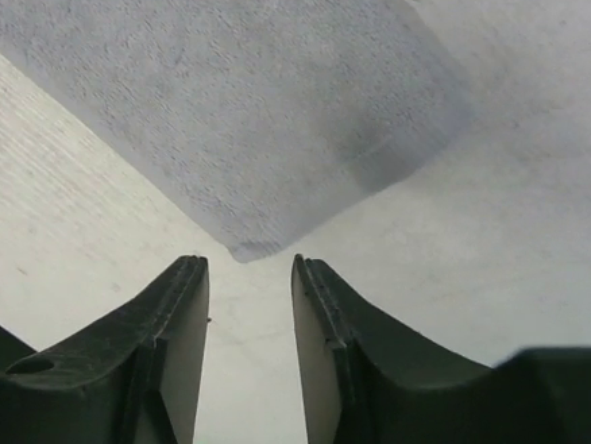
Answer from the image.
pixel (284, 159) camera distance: 23.1 centimeters.
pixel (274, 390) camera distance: 32.1 centimeters.
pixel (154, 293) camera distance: 10.8 centimeters.
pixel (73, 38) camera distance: 21.0 centimeters.
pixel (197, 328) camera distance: 13.5 centimeters.
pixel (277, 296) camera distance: 27.8 centimeters.
